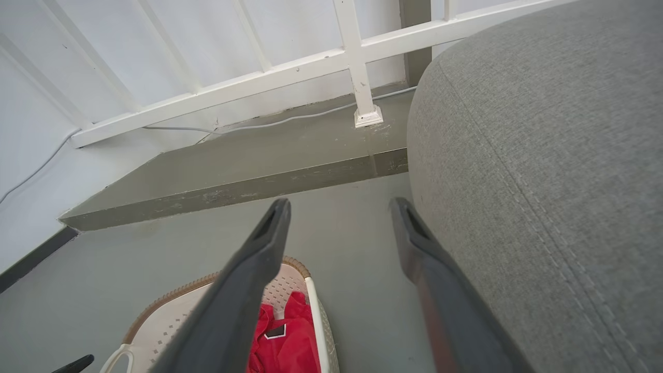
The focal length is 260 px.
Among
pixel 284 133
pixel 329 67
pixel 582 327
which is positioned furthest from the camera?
pixel 284 133

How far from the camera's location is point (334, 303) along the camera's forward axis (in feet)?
1.41

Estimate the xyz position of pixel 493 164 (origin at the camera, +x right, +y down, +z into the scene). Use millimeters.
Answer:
(102, -13, 159)

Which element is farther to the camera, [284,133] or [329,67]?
[284,133]

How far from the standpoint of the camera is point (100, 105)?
71.8 centimetres

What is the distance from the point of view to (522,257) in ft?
0.41

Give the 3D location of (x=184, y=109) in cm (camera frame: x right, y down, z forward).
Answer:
(-37.3, -19.5, 63.7)

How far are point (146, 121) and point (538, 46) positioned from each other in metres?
0.81

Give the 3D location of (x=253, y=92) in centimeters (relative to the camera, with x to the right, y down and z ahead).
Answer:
(-18.7, -22.1, 60.3)

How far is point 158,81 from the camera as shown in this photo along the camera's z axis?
0.82m

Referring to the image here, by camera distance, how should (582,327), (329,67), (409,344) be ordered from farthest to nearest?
1. (329,67)
2. (409,344)
3. (582,327)

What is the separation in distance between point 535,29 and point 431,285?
25.6cm

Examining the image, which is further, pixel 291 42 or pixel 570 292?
pixel 291 42

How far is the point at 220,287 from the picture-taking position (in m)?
0.07

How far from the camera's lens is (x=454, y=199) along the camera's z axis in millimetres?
188

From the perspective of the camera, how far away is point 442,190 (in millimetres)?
208

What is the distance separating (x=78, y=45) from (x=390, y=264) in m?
0.81

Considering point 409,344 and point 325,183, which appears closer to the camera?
point 409,344

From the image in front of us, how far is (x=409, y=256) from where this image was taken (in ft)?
0.27

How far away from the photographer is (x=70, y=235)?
2.635ft

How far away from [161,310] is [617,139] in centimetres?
50.1

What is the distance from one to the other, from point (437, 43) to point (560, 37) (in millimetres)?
385

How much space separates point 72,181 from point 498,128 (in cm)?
108.4
